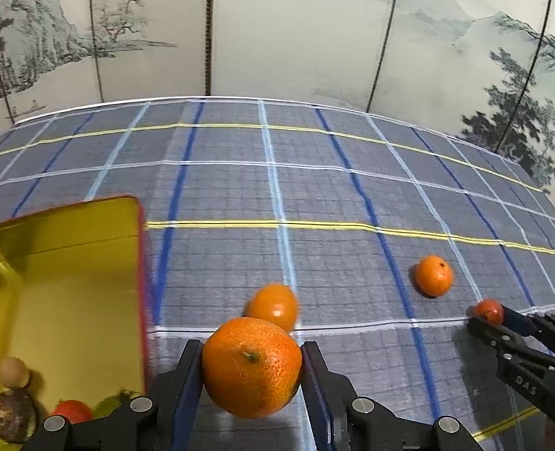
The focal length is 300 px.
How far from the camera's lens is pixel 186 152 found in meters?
0.362

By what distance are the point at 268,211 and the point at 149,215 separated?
0.118 meters

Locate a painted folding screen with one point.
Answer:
(298, 15)

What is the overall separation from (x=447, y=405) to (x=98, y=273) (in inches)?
12.05

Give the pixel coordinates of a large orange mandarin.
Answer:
[252,366]

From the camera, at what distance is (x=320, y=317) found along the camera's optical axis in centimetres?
21.8

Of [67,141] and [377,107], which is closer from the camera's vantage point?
[67,141]

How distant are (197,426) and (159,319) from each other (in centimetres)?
8.4

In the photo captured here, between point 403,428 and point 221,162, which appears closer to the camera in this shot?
point 403,428

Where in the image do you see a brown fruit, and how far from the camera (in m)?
(12, 415), 0.098 m

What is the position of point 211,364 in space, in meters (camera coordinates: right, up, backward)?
(-0.023, -0.049, -0.095)

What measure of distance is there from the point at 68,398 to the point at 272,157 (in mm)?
340

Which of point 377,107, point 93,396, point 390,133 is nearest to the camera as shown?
point 93,396

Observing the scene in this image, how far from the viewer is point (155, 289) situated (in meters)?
0.214

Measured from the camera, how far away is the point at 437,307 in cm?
24.0

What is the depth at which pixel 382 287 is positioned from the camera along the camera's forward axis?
0.248 m

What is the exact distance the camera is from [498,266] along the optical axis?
0.298 meters

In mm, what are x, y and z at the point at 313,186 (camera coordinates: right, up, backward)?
(42, 46, -340)

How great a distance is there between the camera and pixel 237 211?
291 millimetres

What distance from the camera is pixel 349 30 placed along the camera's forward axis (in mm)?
702
